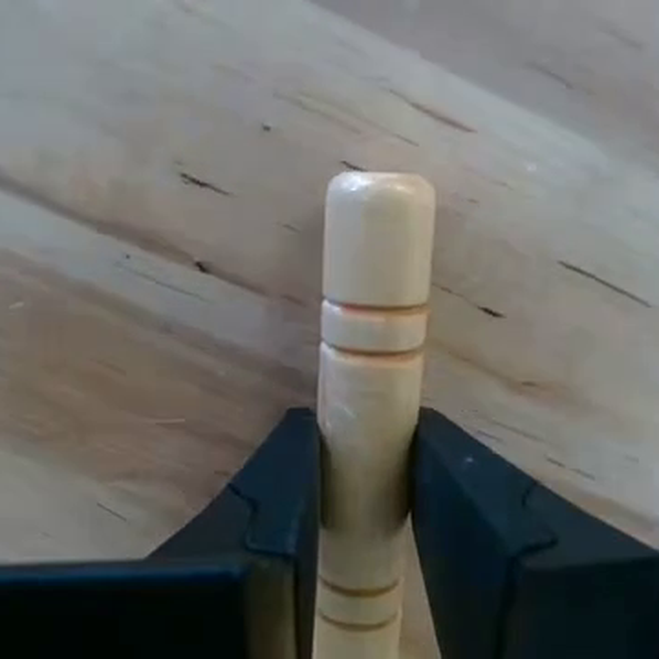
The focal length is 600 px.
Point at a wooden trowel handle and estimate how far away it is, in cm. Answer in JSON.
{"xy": [370, 330], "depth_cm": 8.4}
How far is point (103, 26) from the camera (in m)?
0.079
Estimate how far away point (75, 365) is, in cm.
9.1
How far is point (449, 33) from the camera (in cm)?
8.4
